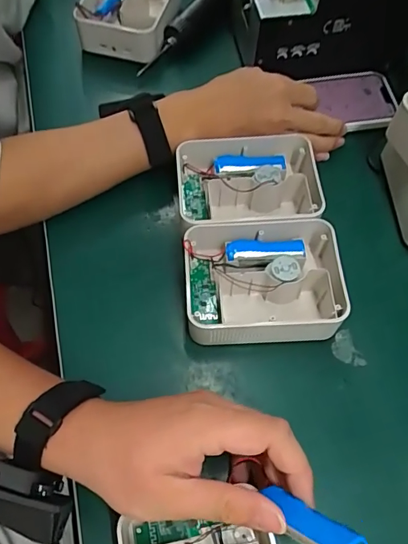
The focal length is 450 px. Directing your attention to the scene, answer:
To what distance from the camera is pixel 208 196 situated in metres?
0.436

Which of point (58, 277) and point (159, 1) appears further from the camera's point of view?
point (159, 1)

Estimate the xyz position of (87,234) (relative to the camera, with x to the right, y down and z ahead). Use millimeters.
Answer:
(-117, -34, 449)

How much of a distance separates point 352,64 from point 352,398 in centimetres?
37.1

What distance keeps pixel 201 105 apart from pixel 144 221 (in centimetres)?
12.0

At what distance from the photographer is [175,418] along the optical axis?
262 mm

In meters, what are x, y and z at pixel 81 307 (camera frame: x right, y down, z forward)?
(-0.138, 0.042, 0.492)

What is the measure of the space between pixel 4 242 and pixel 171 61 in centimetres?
31.5

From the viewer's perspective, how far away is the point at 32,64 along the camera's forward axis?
24.89 inches

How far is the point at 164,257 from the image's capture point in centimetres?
46.5

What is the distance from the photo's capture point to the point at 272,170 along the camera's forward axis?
433 mm

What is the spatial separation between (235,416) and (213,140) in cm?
27.9

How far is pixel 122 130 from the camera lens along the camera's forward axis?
433mm

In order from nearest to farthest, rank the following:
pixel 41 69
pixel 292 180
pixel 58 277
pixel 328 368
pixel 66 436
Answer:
pixel 66 436 < pixel 328 368 < pixel 292 180 < pixel 58 277 < pixel 41 69

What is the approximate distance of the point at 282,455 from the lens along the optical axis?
0.250 metres

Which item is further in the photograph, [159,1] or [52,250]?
[159,1]

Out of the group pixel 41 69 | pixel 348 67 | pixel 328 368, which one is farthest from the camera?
pixel 41 69

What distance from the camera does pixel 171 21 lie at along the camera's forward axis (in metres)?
0.547

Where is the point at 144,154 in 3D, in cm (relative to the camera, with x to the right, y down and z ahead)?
(-5.8, -10.8, 44.2)

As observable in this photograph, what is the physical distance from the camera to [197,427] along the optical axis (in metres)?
0.257

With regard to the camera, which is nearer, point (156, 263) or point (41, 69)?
point (156, 263)

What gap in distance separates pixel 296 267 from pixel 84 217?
0.693ft

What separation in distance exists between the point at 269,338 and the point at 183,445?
13.9 centimetres
